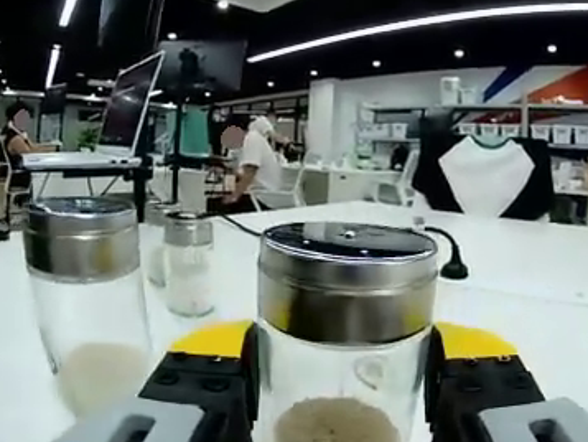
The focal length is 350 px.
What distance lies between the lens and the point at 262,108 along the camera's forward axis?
584.2 cm

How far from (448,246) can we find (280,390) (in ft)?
1.806

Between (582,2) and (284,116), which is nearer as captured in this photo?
(582,2)

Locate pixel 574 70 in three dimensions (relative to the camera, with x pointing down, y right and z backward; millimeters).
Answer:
(-2013, 3924, -3368)

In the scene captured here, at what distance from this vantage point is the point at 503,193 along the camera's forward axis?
93.1 cm

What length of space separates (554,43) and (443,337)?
5440mm

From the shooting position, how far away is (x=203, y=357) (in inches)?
3.43

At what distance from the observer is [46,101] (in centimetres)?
317.0

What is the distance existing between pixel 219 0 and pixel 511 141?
3.381 meters

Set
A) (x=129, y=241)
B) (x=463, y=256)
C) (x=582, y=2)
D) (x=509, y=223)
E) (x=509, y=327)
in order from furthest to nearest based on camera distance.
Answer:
1. (x=582, y=2)
2. (x=509, y=223)
3. (x=463, y=256)
4. (x=509, y=327)
5. (x=129, y=241)

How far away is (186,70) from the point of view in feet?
6.024

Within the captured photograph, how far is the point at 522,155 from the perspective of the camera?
917 millimetres

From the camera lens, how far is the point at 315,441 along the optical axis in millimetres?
95

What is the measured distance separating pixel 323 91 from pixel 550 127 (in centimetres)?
373.2

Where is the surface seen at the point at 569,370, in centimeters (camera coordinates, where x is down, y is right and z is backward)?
(12.1, 19.1, -17.8)

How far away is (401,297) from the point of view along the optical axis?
83 millimetres

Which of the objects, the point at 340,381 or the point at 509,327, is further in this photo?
the point at 509,327

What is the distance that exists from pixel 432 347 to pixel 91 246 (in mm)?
118

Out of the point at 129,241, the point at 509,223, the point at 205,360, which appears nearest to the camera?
the point at 205,360

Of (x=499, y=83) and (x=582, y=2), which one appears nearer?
(x=582, y=2)

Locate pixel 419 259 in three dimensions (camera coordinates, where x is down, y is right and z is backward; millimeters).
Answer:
(10, 31, -84)

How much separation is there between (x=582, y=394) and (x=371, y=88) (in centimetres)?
616.5

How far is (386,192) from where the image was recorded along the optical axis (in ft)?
11.056
